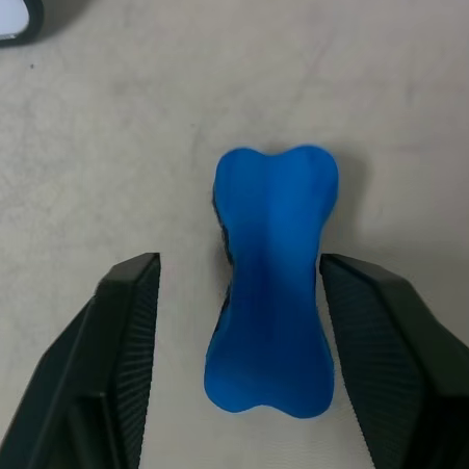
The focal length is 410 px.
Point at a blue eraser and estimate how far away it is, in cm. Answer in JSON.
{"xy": [267, 354], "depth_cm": 10.1}
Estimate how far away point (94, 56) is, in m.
0.14
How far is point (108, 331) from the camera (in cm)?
6.7
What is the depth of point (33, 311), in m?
0.13
